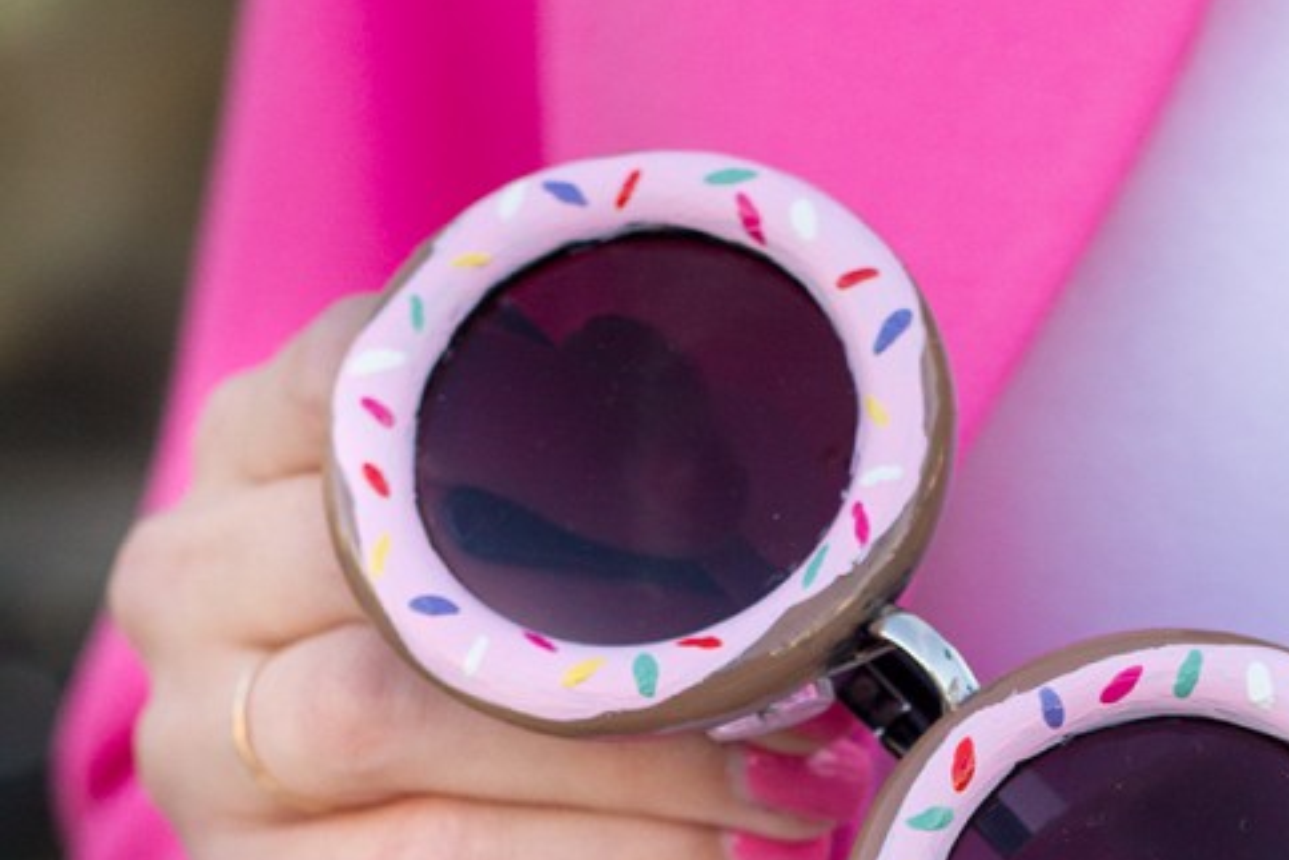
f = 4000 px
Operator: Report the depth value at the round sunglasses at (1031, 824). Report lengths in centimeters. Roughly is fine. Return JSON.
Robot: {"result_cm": 40}
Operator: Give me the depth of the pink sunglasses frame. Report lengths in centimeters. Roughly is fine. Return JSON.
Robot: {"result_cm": 41}
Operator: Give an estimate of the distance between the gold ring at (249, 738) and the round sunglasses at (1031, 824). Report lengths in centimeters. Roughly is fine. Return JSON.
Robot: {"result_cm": 10}
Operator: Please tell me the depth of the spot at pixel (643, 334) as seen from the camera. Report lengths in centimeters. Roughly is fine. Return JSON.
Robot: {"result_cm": 42}
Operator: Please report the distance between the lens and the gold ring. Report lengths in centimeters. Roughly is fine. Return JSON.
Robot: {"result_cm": 45}
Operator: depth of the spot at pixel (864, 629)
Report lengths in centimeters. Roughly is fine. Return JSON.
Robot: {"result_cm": 40}
